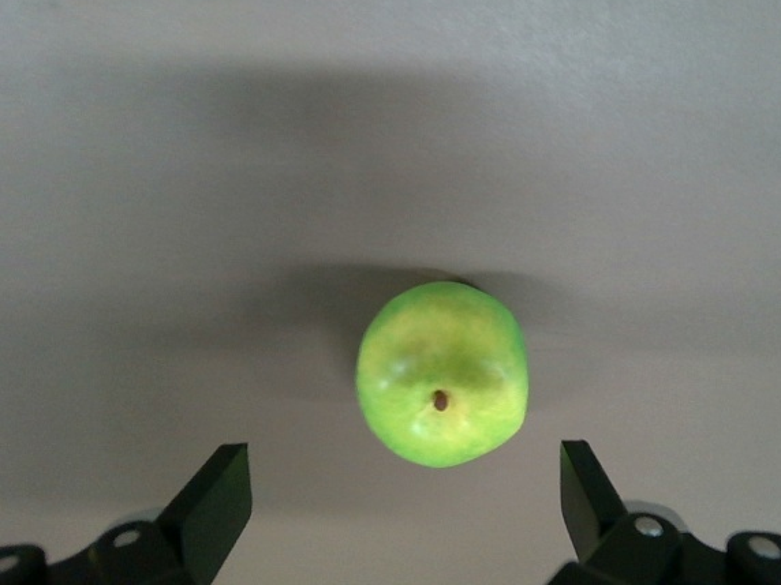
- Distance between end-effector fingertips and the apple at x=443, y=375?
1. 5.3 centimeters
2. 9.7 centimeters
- 1
